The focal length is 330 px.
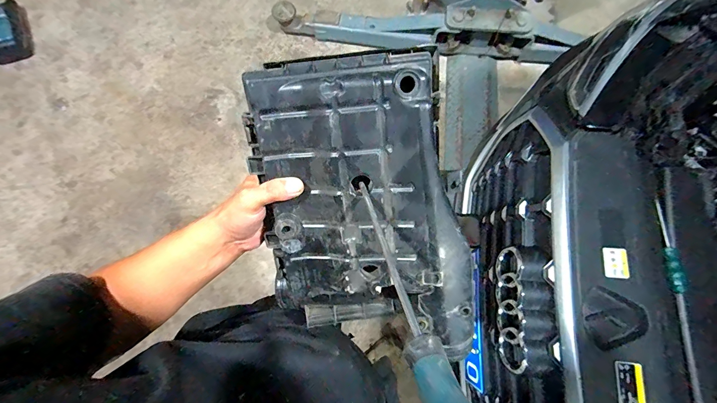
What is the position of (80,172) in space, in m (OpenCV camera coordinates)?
(-1.369, -0.143, 1.604)

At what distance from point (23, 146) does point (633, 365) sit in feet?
8.07

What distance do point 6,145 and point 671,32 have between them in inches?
103.48

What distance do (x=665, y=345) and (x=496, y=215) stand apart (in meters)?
0.42

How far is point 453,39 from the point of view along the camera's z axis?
5.581ft

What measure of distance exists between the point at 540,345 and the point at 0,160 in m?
2.38

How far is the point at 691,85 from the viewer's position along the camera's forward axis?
757 millimetres

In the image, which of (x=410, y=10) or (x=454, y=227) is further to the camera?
(x=410, y=10)

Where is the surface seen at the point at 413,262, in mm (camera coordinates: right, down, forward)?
(60, 67, 355)

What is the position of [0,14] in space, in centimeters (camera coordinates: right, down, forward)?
(-176.5, -92.4, 160.5)

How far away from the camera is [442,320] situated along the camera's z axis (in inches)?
14.68

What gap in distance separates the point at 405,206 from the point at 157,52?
2.08m

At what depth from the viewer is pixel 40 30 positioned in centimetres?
184.5

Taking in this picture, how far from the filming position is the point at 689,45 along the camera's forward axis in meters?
0.78

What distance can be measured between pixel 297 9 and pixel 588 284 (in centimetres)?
182.8

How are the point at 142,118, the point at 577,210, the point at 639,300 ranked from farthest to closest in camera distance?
the point at 142,118
the point at 577,210
the point at 639,300

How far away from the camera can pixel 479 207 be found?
100.3 cm

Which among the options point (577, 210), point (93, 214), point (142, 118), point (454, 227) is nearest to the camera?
point (454, 227)

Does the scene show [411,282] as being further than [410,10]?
No

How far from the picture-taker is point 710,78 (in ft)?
2.49

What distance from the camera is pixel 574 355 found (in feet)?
2.13

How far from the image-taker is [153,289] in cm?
37.5

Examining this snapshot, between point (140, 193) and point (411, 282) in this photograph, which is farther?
point (140, 193)
